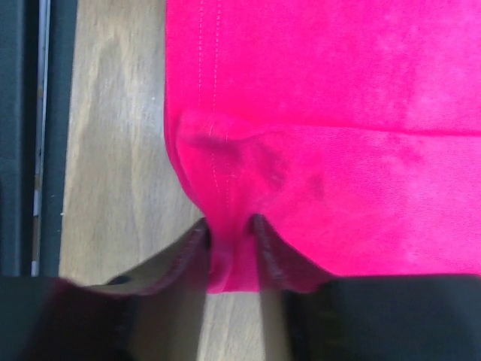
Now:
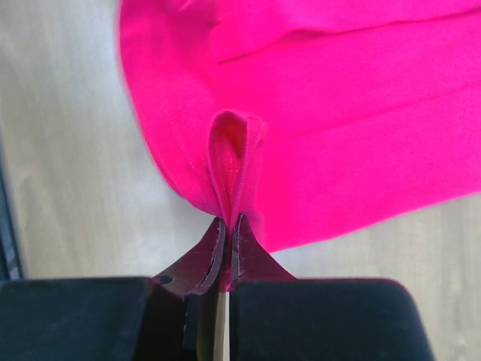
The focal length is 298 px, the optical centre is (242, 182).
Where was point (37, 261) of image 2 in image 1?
[85, 197]
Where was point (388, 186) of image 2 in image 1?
out of view
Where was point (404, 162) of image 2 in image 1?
out of view
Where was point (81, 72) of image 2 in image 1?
out of view
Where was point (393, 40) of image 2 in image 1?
out of view
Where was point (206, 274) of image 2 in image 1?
on the gripper
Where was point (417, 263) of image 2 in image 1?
out of view
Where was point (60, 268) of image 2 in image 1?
[120, 220]
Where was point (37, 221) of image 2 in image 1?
[104, 129]
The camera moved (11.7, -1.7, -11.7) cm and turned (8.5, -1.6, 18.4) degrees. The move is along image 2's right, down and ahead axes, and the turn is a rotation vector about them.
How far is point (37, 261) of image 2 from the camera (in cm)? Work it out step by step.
Same point in image 1: (85, 197)
Lens distortion: small
With the camera's turn undone = (85, 197) rotated by (-8.5, 1.6, -18.4) degrees = (111, 290)
Shift in x = 111 - 37 = 74 px
Pixels from centre = 111 - 242 = -131 px
Depth = (focal length * move right - pixels from centre * move ahead) / shift = (298 * 11.7 - (-131) * (-11.7)) / 74 = (3486.6 - 1532.7) / 74 = 1953.9 / 74 = 26.4 cm
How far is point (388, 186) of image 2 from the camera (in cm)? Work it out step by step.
Same point in image 1: out of view, so can't triangulate
Depth ~ 26.1 cm
